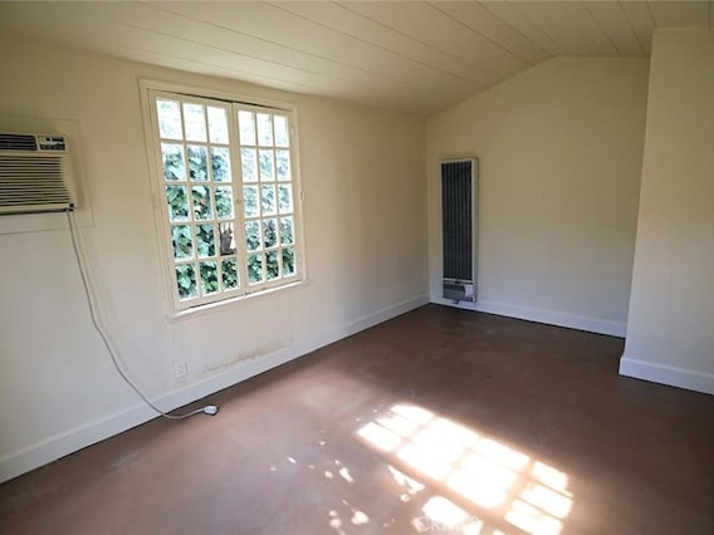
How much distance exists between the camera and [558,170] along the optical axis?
392 centimetres

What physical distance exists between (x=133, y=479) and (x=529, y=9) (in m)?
3.39

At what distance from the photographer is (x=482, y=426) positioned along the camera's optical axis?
252 centimetres

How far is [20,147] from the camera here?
2.05 m

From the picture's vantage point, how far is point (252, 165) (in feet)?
10.3

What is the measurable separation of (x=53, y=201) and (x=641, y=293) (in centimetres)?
362

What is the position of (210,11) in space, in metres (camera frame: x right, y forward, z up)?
(-0.70, 2.05, 1.23)

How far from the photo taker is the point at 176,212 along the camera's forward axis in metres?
2.74

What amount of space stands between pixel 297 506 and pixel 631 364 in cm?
253

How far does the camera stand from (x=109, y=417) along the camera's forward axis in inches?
99.5

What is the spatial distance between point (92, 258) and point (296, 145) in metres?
1.70

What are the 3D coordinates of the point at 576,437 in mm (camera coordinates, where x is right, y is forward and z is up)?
(1234, 2377, -957)

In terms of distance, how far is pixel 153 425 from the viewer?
104 inches

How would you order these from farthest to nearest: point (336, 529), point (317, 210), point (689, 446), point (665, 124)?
point (317, 210)
point (665, 124)
point (689, 446)
point (336, 529)

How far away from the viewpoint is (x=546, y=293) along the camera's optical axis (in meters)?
4.21

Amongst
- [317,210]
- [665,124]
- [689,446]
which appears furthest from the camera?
[317,210]

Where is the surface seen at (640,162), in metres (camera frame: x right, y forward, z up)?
(2.36, 3.52, 0.87)

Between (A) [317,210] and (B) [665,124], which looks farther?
(A) [317,210]

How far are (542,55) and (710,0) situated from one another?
1.61 m

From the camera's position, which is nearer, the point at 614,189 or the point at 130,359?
the point at 130,359

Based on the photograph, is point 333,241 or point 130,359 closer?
point 130,359

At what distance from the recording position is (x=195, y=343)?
2905mm

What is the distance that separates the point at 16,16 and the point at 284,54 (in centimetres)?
131
